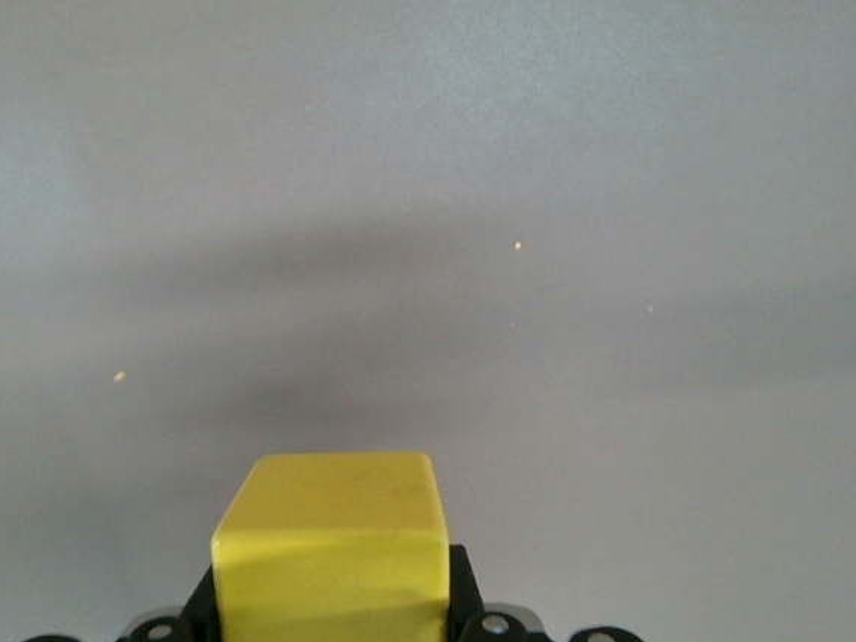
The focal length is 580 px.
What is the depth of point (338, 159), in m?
0.305
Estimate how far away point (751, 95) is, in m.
0.281
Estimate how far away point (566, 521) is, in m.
0.369
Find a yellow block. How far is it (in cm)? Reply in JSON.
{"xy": [328, 545], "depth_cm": 12.1}
